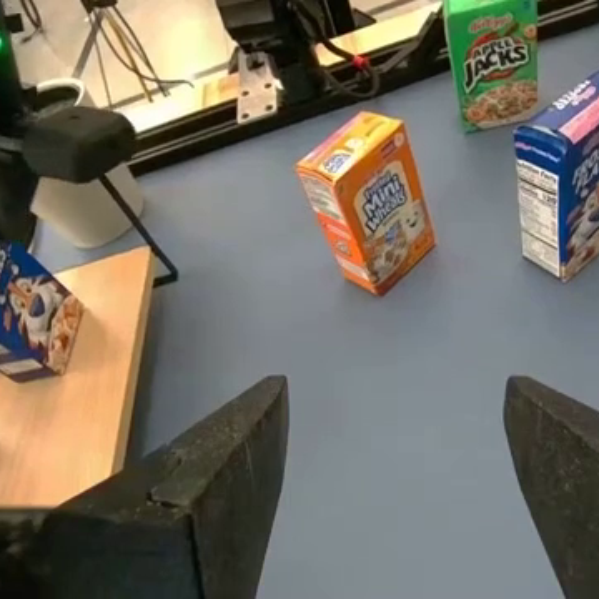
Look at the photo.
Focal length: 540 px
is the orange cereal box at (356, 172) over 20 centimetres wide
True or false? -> False
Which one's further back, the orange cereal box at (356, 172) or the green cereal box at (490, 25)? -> green cereal box
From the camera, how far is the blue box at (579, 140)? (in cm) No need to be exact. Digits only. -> 31
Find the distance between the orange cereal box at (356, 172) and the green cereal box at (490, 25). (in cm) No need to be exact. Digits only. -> 21
